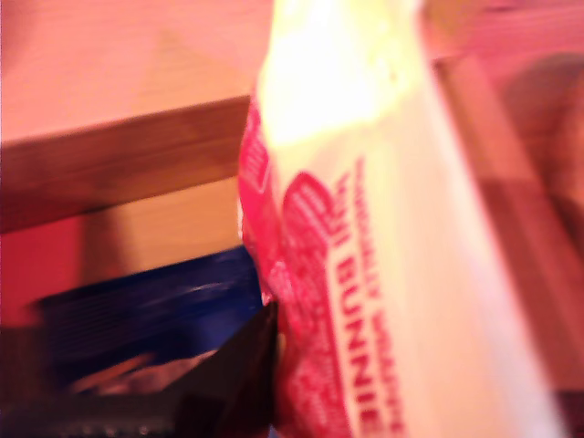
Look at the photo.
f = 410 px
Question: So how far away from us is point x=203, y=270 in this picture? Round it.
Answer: Roughly 18 cm.

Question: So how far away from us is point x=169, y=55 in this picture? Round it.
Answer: Roughly 14 cm.

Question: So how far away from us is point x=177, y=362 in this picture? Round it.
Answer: Roughly 17 cm.

